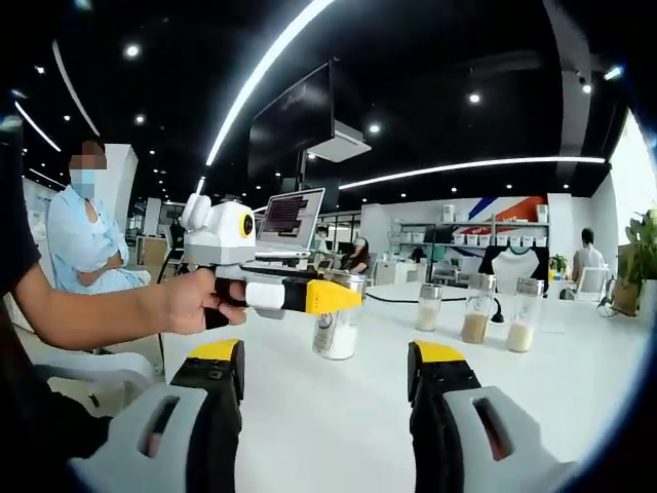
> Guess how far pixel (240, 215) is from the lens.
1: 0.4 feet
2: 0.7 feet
2: 0.7 feet
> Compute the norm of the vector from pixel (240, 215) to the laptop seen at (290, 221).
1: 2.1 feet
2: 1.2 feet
1: 2.1 feet
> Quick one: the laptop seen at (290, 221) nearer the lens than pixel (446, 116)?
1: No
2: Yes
2: Yes
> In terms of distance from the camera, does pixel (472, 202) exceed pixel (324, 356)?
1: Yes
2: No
1: Yes
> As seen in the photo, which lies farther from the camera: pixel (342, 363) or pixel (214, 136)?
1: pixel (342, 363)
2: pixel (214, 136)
2: pixel (214, 136)
